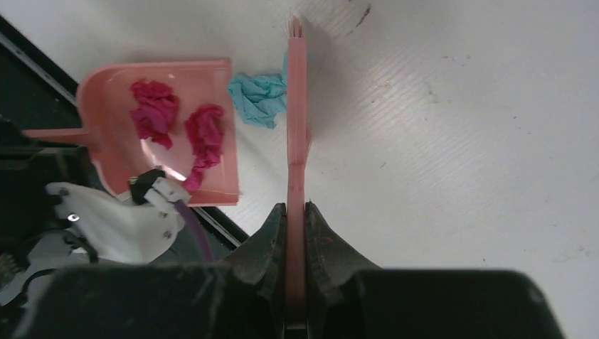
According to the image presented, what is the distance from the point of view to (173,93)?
280mm

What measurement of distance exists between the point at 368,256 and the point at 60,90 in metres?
0.355

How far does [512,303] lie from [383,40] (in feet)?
0.782

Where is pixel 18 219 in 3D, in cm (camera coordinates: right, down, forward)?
(-17.4, 3.1, 18.8)

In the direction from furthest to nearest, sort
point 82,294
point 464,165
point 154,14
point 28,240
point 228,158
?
point 228,158
point 464,165
point 154,14
point 28,240
point 82,294

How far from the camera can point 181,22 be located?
0.251 metres

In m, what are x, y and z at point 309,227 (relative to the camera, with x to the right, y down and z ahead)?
(0.003, 0.020, 0.105)

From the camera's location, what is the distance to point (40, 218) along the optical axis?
196 millimetres

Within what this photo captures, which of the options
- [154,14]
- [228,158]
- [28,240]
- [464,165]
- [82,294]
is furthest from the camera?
[228,158]

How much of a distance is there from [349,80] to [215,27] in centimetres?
11.8

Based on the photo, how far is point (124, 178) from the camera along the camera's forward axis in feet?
1.043

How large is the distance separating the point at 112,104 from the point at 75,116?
2.10 inches

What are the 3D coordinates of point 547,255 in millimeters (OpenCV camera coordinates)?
(248, 86, 304)

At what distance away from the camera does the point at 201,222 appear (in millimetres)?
351

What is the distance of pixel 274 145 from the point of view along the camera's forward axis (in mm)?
290

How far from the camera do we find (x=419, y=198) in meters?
0.294

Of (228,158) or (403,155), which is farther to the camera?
(228,158)

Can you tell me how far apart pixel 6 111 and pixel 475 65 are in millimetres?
445

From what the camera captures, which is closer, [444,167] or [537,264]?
[444,167]

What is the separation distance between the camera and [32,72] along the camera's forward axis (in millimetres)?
291

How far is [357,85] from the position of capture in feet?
0.836

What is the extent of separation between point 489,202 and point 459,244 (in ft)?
0.179

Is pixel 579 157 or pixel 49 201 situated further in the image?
pixel 579 157
